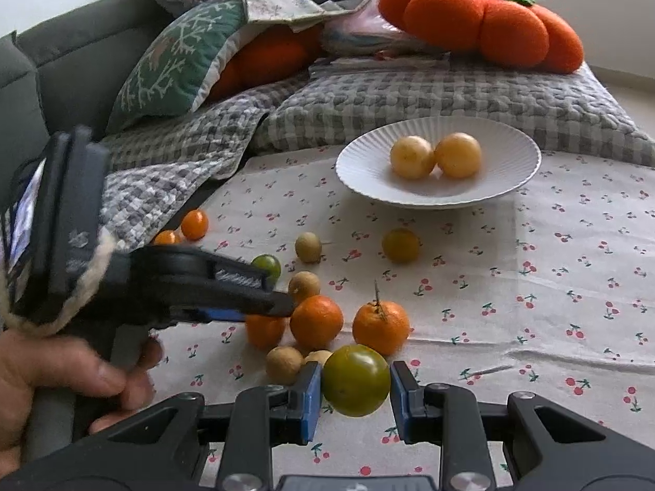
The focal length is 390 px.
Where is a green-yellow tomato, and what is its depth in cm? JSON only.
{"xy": [356, 379], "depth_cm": 12.9}
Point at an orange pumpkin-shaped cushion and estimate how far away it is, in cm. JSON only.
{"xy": [487, 27], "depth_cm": 45.4}
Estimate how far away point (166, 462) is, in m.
0.058
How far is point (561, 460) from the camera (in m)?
0.058
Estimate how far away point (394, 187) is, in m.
0.386
